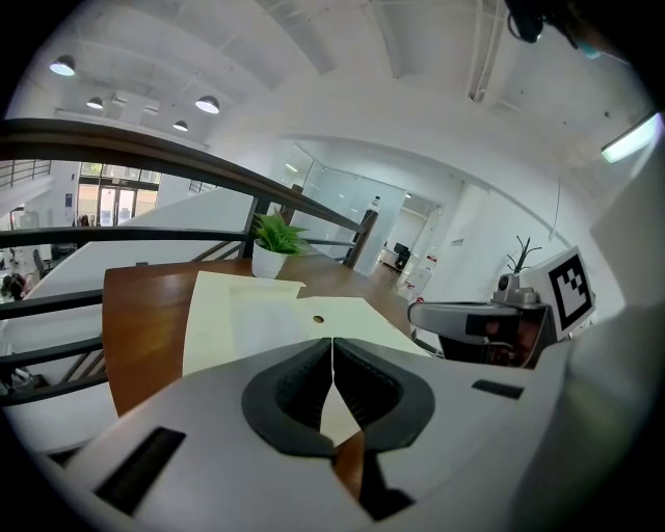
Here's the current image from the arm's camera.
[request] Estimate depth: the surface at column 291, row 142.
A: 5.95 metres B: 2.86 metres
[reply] B: 2.86 metres
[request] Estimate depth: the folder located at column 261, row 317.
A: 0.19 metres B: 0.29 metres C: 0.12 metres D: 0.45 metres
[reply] B: 0.29 metres
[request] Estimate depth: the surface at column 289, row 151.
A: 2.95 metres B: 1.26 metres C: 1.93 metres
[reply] A: 2.95 metres
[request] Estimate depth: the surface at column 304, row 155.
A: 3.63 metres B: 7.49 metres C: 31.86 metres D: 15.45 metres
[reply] A: 3.63 metres
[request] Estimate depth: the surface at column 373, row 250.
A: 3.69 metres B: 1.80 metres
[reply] A: 3.69 metres
